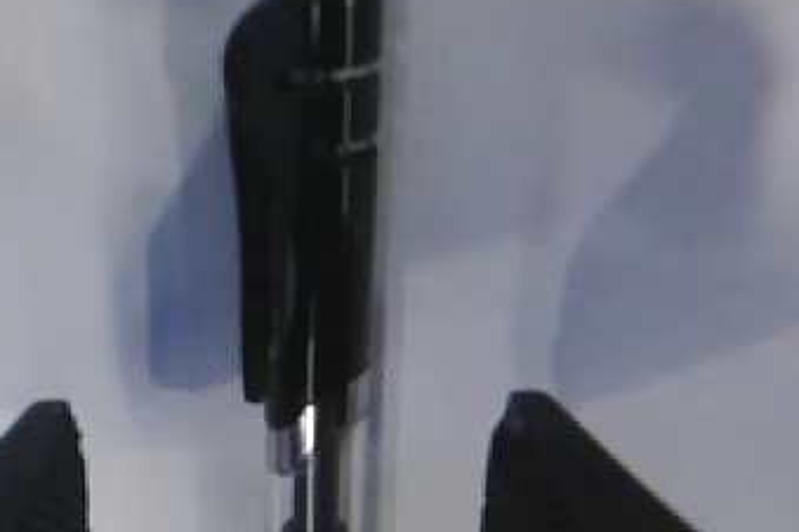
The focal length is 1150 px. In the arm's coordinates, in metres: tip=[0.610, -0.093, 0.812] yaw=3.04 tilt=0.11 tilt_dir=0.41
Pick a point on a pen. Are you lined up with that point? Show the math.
Pen: at (314, 375)
Where the gripper would land: (277, 405)
Error right in the picture ≈ 0.004 m
Error up in the picture ≈ 0.004 m
Picture right, in the arm's axes = (cos(yaw), sin(yaw)) = (cos(3.04), sin(3.04)) = (-0.995, 0.101)
Picture up, in the arm's axes = (-sin(yaw), cos(yaw)) = (-0.101, -0.995)
Move = error right · picture right + error up · picture up = 0.004 · (-0.995, 0.101) + 0.004 · (-0.101, -0.995) = (-0.004, -0.004) m
New position = tip + move = (0.610, -0.093) + (-0.004, -0.004) = (0.606, -0.097) m
Length of the move = √((-0.004)² + (-0.004)²) = 0.006 m
Lined up (within 0.02 m)? 0.006 < 0.02, so yes
